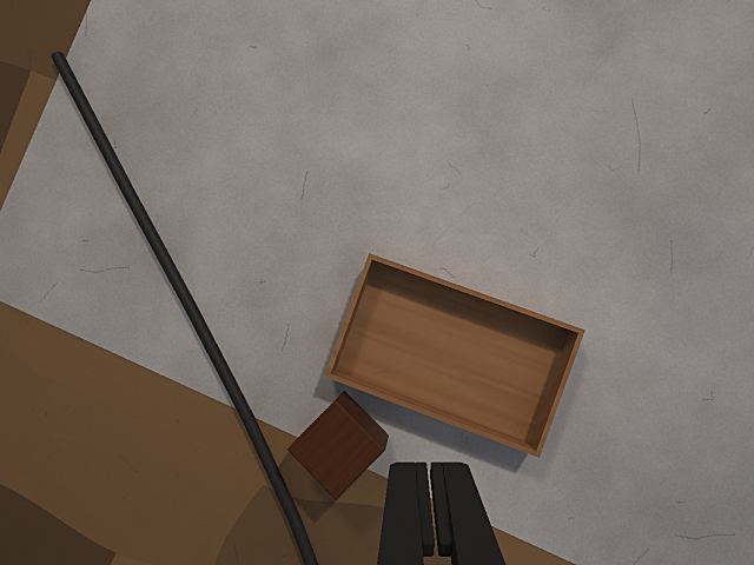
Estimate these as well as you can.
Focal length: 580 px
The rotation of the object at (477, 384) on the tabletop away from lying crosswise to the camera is 20 deg.
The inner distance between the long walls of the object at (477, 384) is 47 mm.
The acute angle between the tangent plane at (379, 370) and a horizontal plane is 0 deg.
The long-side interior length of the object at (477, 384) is 82 mm.
